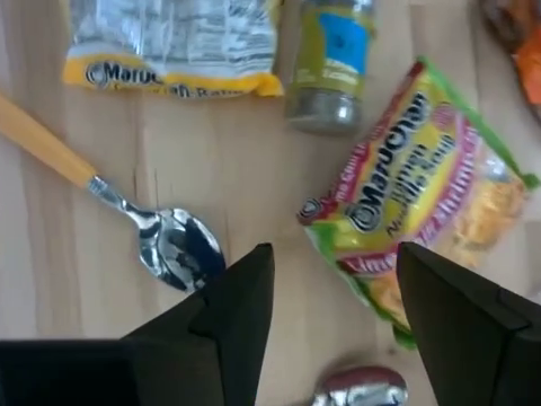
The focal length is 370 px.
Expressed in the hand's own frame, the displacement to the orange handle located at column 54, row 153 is 6 inches left, 0 inches up and 4 inches forward.
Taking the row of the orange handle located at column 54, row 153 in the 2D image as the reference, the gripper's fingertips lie below it.
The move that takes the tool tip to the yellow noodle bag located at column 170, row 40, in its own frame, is 3 inches left, 3 inches up and 5 inches forward.
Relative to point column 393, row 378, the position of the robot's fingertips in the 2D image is higher.
